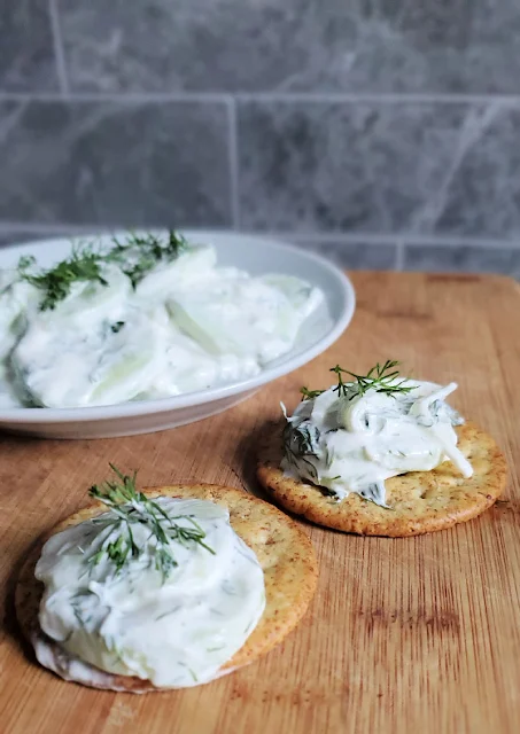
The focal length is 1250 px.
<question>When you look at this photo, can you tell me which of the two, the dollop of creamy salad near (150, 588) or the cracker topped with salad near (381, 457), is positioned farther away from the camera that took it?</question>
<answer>cracker topped with salad</answer>
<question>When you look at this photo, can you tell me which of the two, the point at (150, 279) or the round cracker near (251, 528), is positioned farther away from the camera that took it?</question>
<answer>point at (150, 279)</answer>
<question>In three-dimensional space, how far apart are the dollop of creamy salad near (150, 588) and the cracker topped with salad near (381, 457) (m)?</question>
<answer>0.076</answer>
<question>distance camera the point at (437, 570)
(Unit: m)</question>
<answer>0.305</answer>
